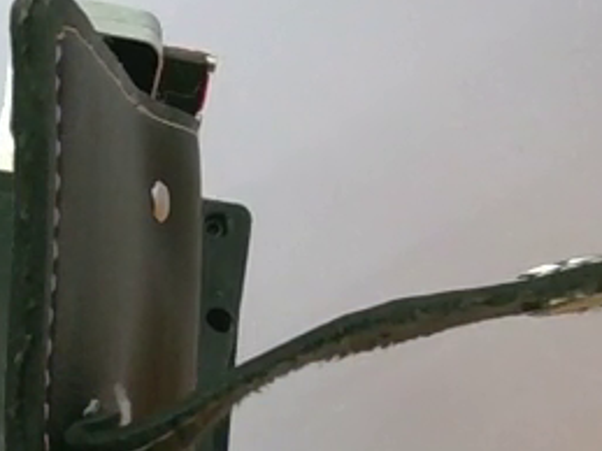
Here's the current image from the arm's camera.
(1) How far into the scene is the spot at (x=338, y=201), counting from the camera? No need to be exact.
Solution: approximately 67 cm
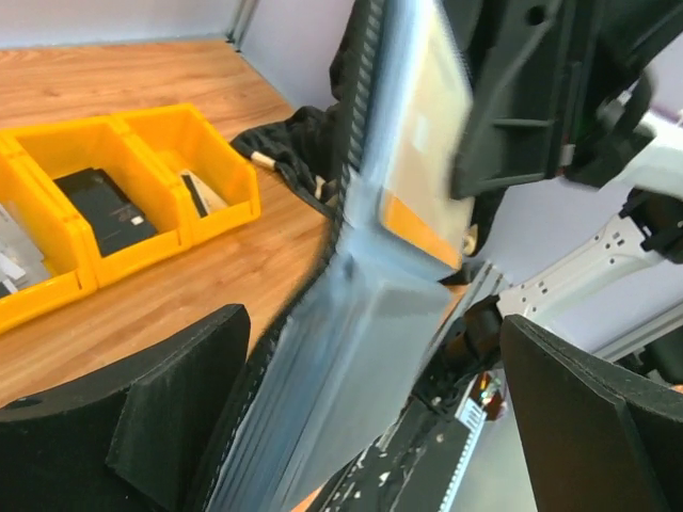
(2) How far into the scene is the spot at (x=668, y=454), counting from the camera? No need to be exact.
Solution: approximately 6 cm
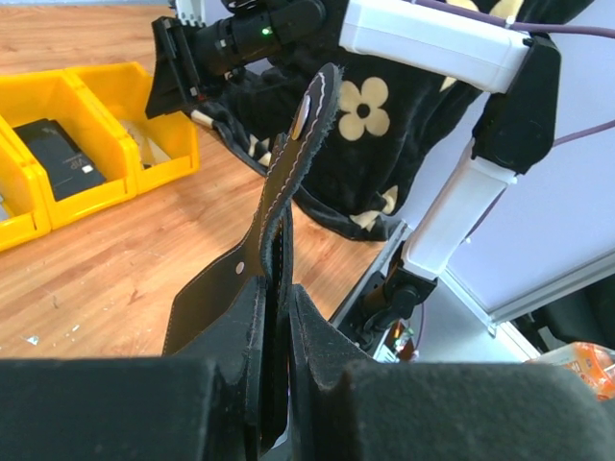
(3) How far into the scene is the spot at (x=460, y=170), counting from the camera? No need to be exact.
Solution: approximately 50 cm
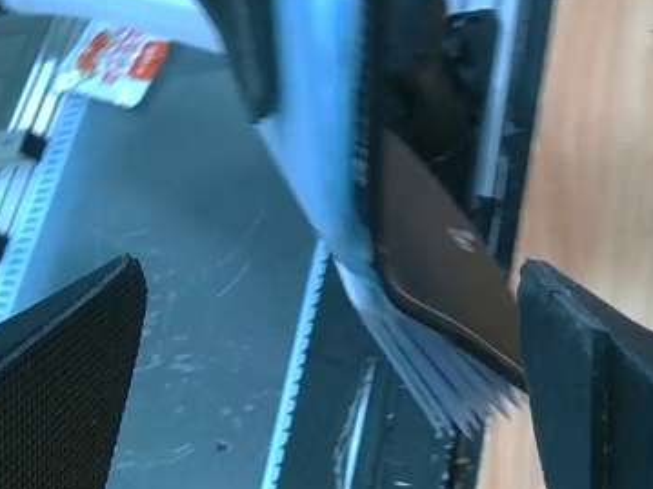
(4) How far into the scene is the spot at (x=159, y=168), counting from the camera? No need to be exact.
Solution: approximately 71 cm
